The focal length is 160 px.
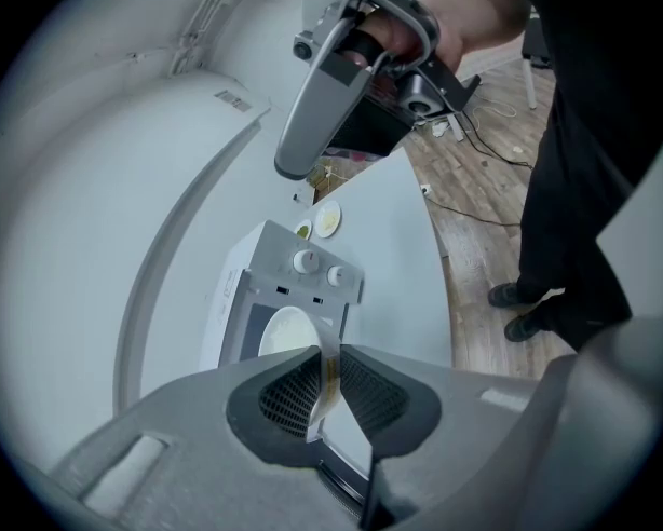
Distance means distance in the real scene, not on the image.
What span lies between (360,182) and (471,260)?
31.69 inches

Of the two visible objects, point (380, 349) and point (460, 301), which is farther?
point (460, 301)

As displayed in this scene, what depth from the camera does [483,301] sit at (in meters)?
0.677

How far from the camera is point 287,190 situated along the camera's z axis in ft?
6.744

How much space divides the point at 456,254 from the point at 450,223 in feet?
0.743

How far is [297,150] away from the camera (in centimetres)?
8.6

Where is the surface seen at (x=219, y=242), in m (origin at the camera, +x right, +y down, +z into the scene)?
(-0.970, -0.203, 1.252)

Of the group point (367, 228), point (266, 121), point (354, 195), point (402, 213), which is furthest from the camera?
point (266, 121)

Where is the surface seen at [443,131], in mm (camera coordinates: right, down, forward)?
(1093, -1324, 1143)

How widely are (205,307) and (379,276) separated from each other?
1.291m

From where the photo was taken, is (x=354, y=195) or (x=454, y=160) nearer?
(x=354, y=195)

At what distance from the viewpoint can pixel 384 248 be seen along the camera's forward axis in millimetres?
367

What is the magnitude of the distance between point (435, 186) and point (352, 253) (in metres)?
1.187

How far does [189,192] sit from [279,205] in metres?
0.991

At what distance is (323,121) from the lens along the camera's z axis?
73 mm

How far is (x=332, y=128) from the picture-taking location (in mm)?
76

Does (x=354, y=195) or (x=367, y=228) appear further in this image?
(x=354, y=195)

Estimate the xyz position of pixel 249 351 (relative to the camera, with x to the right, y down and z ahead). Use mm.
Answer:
(-127, 134, 222)

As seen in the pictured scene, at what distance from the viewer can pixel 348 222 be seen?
0.501 metres

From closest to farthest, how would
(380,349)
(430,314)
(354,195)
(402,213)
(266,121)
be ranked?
(430,314)
(380,349)
(402,213)
(354,195)
(266,121)

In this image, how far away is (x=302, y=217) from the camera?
29.89 inches

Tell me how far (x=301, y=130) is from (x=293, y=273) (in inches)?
8.10

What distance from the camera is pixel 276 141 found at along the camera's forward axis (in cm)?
218.4
